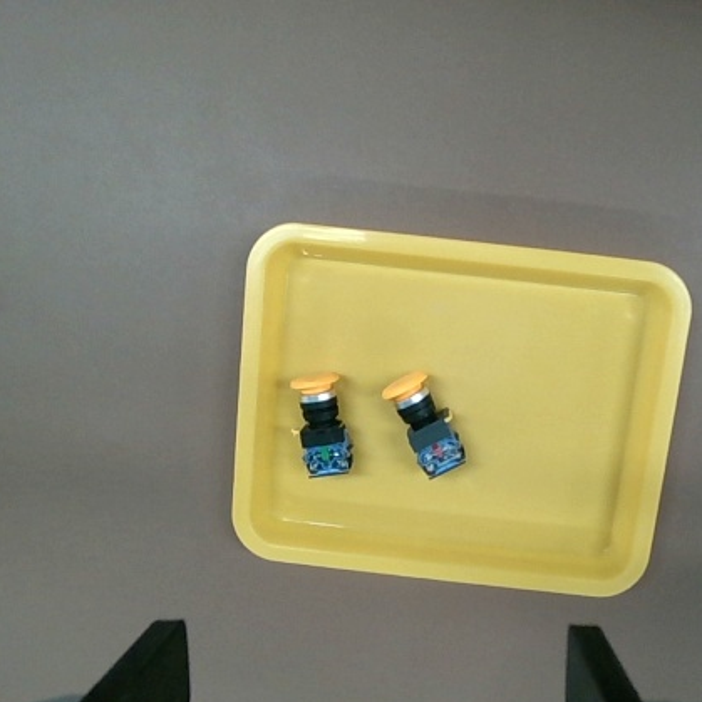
- the yellow mushroom-cap button @ (411, 384) fingertip range: 334 millimeters
- distance from fingertips to the yellow tray @ (552, 351): 382 millimeters
